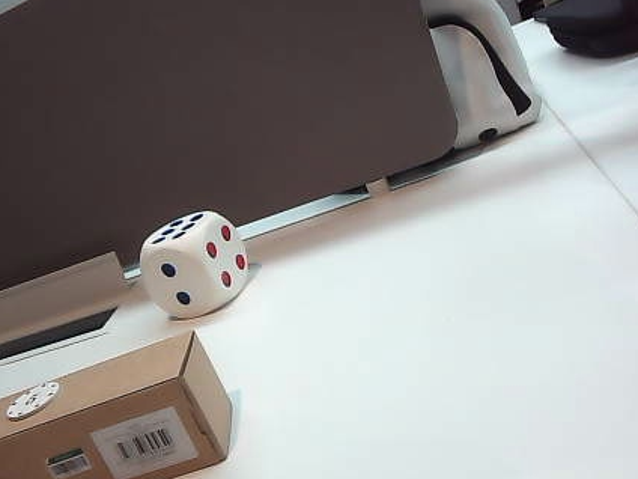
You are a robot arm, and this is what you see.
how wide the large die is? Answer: To fit around the large die, the fingers should spread 10.7 cm.
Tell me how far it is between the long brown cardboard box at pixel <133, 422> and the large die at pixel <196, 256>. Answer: The 3D distance between the long brown cardboard box at pixel <133, 422> and the large die at pixel <196, 256> comes to 23.6 cm.
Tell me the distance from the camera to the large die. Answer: The range from the camera to the large die is 64.2 cm.
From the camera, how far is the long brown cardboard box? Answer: The range from the camera to the long brown cardboard box is 43.3 cm.
